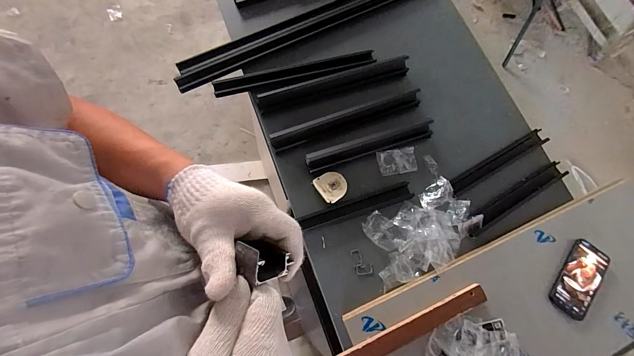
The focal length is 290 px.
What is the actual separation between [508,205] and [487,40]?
1544 mm

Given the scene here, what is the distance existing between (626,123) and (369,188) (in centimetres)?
202.7

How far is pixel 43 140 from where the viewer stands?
21.1 cm

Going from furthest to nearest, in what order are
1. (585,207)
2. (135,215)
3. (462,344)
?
(585,207) → (462,344) → (135,215)

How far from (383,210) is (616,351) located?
534mm

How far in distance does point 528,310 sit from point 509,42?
181.1 cm

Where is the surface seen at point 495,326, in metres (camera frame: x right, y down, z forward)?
(0.357, 0.297, 0.575)

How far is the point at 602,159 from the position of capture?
175.1 centimetres

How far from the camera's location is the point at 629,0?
5.336ft

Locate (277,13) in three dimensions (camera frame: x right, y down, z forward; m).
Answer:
(-0.111, -0.470, 0.819)

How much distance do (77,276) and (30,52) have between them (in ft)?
0.765

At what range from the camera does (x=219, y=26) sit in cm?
174.7

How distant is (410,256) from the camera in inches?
24.76

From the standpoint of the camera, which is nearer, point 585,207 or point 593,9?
point 585,207

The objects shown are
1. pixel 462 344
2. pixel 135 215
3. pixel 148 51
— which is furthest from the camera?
pixel 148 51

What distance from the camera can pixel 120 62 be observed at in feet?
5.435

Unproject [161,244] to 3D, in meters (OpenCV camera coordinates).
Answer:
(-0.138, 0.059, 0.254)

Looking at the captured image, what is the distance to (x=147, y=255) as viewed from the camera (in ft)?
0.771

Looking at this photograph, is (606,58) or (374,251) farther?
(606,58)

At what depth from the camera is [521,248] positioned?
2.099 ft

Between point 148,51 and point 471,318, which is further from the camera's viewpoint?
point 148,51

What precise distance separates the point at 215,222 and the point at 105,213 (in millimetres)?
82

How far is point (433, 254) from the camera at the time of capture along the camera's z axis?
24.44 inches
